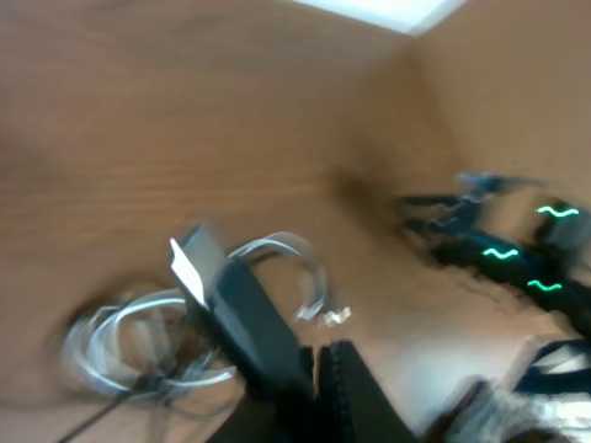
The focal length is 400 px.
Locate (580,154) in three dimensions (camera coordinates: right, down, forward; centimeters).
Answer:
(59.7, -14.1, 80.0)

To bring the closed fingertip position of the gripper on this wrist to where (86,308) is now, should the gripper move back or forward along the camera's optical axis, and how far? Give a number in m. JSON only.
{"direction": "forward", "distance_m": 0.246}

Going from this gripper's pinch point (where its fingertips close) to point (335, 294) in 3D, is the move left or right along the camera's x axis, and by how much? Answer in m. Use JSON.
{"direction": "right", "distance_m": 0.049}

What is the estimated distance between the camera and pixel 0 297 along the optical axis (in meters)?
0.31

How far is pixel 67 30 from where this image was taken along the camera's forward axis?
408 millimetres

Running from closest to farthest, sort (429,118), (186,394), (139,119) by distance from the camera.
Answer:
1. (186,394)
2. (139,119)
3. (429,118)

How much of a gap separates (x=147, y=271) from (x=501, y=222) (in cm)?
85.7

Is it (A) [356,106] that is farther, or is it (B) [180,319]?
(A) [356,106]

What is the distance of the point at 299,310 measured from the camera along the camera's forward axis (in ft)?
1.57

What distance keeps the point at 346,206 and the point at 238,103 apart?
211mm

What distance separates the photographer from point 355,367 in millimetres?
79

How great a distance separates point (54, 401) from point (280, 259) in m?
0.26

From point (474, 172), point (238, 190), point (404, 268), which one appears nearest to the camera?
point (238, 190)

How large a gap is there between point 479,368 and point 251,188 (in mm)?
519

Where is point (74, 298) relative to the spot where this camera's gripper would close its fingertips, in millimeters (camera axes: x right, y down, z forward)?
(-186, 30, 242)

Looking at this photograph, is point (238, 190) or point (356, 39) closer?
point (238, 190)

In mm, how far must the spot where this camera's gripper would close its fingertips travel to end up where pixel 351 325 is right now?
448

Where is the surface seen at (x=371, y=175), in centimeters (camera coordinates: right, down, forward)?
(12.6, -7.7, 65.9)

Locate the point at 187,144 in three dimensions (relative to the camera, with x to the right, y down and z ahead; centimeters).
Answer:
(-12.0, -8.6, 45.5)

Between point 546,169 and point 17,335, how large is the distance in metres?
0.96

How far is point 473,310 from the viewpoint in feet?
2.40

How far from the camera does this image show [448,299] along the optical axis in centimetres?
69.2

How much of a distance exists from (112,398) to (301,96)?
46.3 centimetres

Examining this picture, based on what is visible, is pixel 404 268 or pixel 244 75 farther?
pixel 404 268

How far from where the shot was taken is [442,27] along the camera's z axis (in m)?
0.95

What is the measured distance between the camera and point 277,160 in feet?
1.76

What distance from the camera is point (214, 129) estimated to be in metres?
0.48
